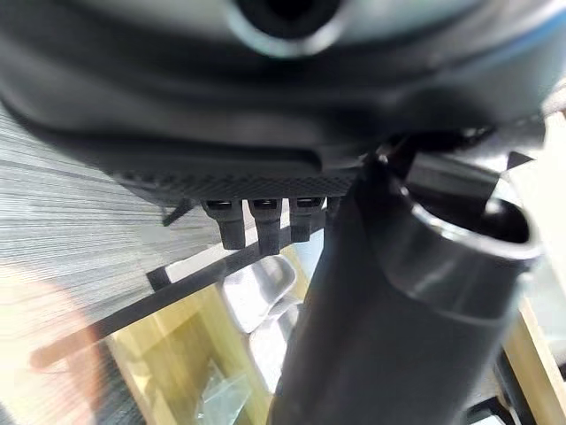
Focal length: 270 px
> Guess how far pixel (355, 267) is from the lens. Tell me briefly.
The camera is separated from pixel (355, 267) by 6.1 centimetres.
> Find the distance between pixel (378, 347) and the camera. Tell me briefly.
The estimated depth of pixel (378, 347) from the camera is 6.5 centimetres.
> How far is pixel (82, 97) from where the picture was taken? Tell me briefly.
The z-distance from the camera to pixel (82, 97) is 5.3 centimetres.
> Pixel (233, 189) is how far from pixel (378, 347)? Tell me briefly.
The estimated distance from pixel (233, 189) to pixel (378, 347) is 6.0 centimetres.
> closest to cam between pixel (233, 189) and pixel (81, 146)? Tell me briefly.
Of pixel (233, 189) and pixel (81, 146), the shallower in depth is pixel (81, 146).
> Distance, pixel (407, 372) to pixel (82, 97)? Tell me briefly.
Going straight from pixel (407, 372) to pixel (82, 97) covers 9.2 centimetres.
> Say the depth of pixel (407, 372). Tell me briefly.
Along the camera's viewing axis, pixel (407, 372) is 6.4 centimetres out.
> What's the distance between pixel (81, 146) and pixel (355, 267)? Tell me briefly.
A straight line from pixel (81, 146) to pixel (355, 267) would be 6.9 centimetres long.
